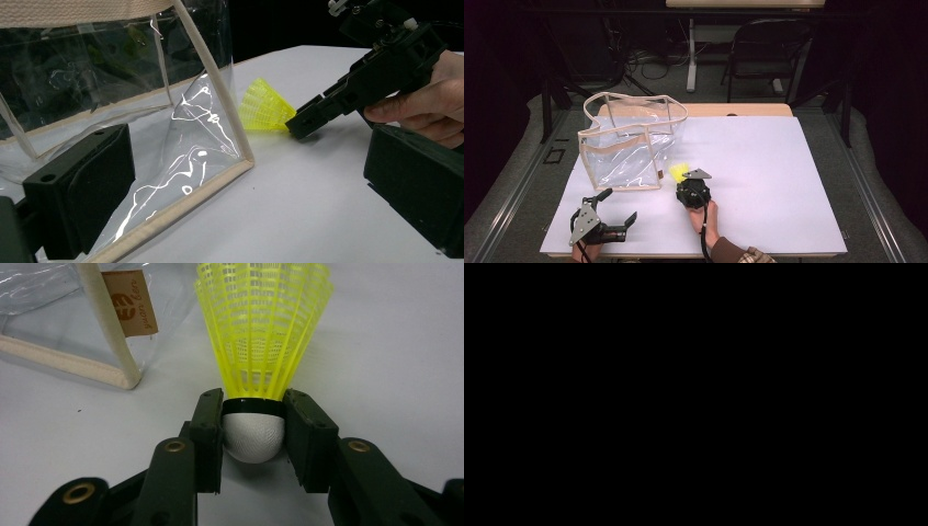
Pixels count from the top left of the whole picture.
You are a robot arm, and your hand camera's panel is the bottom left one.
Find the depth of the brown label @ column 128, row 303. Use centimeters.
11.1
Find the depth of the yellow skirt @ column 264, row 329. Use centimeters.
7.9
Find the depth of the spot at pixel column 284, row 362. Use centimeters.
8.2
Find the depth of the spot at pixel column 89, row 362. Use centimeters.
13.7
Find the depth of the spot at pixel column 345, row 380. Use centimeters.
12.0
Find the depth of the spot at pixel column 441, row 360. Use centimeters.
11.9
